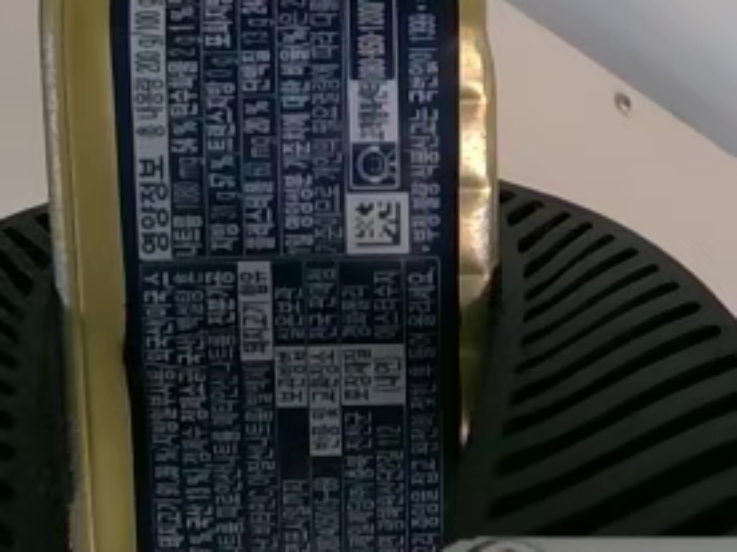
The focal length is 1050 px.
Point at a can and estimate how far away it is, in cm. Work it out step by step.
Position in the image: (271, 89)
Opposite edges: (61, 293), (493, 268)
Apparent size = √((493 - 61)² + (293 - 268)²) = 433 px
True size ≈ 4.5 cm
Distance = focal length × true size / apparent size = 1050 × 4.5 / 433 = 10.9 cm
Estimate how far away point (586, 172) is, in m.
0.712
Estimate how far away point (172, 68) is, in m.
0.106
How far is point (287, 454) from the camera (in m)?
0.111
